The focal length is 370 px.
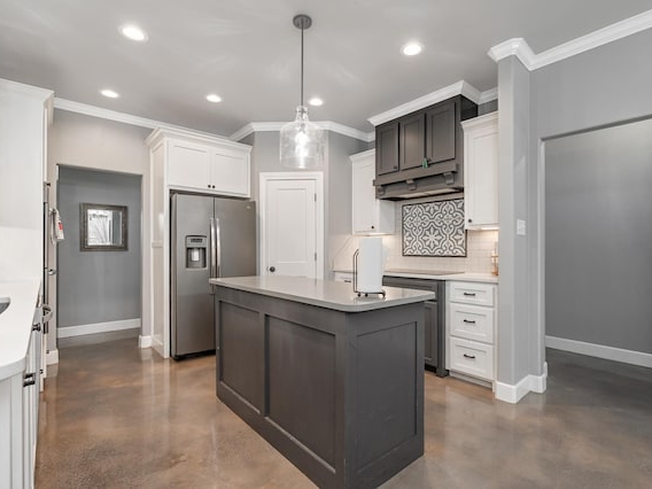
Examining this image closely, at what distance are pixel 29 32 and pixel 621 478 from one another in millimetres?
4690

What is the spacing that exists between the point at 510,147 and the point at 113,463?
3419 millimetres

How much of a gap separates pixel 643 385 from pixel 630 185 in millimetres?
1958

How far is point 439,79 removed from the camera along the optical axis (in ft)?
11.2

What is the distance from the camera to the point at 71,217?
4.92 m

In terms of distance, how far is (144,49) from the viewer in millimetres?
2931

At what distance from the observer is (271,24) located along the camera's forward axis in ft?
8.58

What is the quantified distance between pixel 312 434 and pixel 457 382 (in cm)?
184

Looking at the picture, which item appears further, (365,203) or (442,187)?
(365,203)

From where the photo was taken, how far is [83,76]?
11.1ft

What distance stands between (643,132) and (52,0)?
201 inches

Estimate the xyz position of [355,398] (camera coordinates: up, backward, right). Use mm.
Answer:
(-735, -1736, 141)

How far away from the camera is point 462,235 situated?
3961mm

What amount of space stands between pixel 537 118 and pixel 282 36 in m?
2.16

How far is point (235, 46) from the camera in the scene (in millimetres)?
2896

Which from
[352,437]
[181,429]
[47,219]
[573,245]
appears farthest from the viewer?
[573,245]

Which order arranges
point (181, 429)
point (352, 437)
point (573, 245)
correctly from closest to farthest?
point (352, 437) → point (181, 429) → point (573, 245)

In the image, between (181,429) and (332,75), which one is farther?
(332,75)

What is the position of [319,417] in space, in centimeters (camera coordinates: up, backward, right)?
(-89, -187, -3)

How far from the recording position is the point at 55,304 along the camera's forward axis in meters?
3.93

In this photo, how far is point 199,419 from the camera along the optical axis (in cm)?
259

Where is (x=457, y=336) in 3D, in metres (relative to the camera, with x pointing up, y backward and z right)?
(-0.84, -3.29, 1.20)

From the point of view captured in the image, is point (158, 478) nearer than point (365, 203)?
Yes
